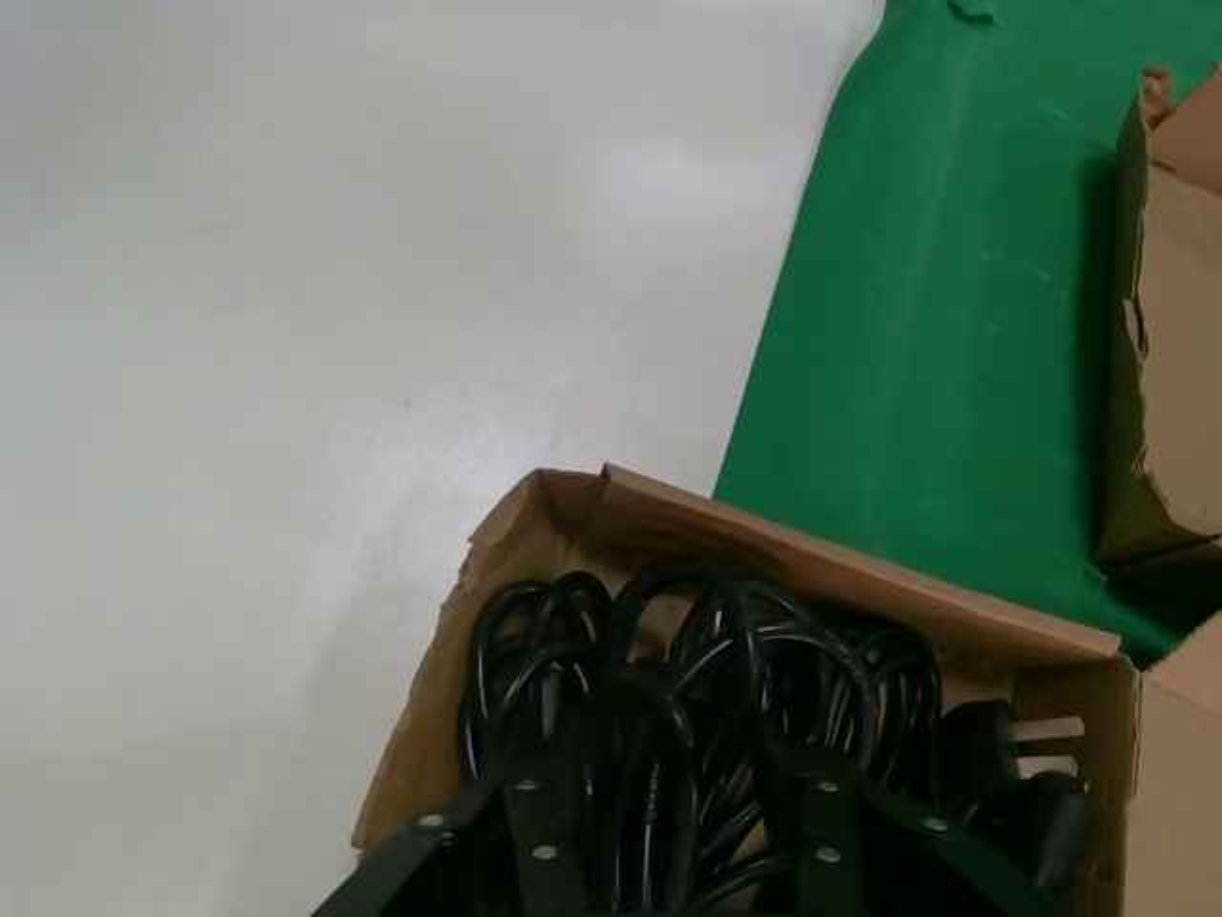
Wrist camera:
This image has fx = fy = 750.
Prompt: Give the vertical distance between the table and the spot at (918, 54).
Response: It's 2.5 centimeters up.

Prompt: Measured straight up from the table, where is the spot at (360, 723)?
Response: Its height is 0.0 centimeters.

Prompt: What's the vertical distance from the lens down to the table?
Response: The camera is at 27.3 centimeters.

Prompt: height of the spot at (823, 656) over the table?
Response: Its height is 3.8 centimeters.

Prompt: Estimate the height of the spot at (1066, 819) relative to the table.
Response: Its height is 6.0 centimeters.

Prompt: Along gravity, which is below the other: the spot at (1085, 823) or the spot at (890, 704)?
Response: The spot at (890, 704) is lower.

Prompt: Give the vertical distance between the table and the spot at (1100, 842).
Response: Its height is 5.2 centimeters.

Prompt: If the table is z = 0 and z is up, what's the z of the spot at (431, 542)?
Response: It's 0.0 centimeters up.

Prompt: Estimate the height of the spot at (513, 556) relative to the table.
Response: It's 2.1 centimeters up.

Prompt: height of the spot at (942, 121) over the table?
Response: Its height is 2.2 centimeters.

